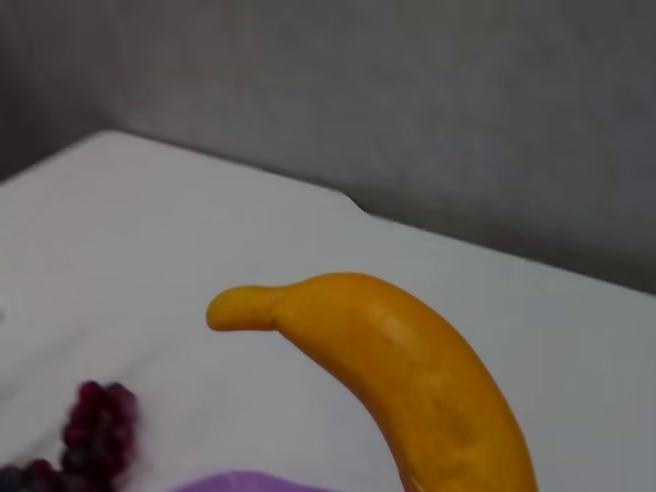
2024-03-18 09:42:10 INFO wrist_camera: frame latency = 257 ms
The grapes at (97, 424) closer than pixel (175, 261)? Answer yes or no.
yes

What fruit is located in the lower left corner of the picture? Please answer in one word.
Grapes

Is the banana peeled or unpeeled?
Unpeeled

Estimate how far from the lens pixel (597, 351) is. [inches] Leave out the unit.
18.6

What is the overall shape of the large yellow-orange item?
Curved and elongated

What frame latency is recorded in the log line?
The recorded frame latency is 257 ms.

